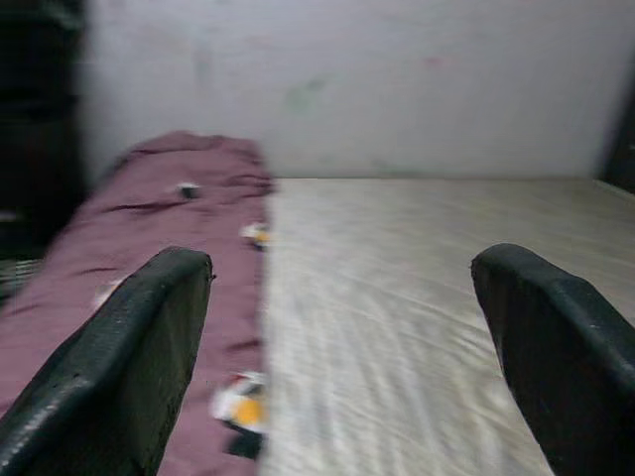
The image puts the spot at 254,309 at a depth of 70.8 centimetres.
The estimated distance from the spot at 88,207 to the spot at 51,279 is 27.9 centimetres.
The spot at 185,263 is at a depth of 8.6 centimetres.
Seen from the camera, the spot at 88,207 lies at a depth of 101.1 centimetres.
